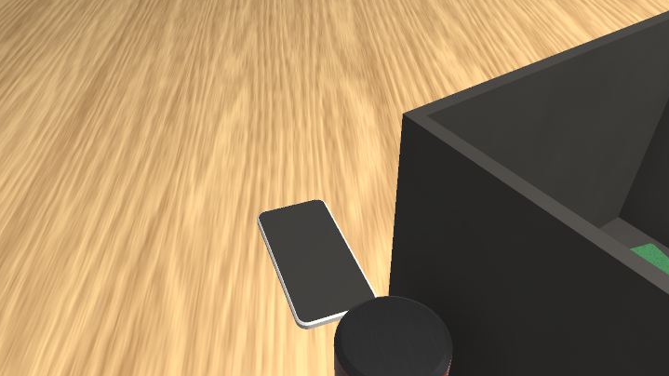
Query: Guess how far the phone @ (313, 262) is from the lens. Measure in m.
Result: 0.507 m.
Query: Guess how far the can @ (390, 369) is from the lens. Measure in m.
Result: 0.291 m.
Query: Guess how far the spot at (421, 293) is from the lens. Measure in m.
Result: 0.356 m.
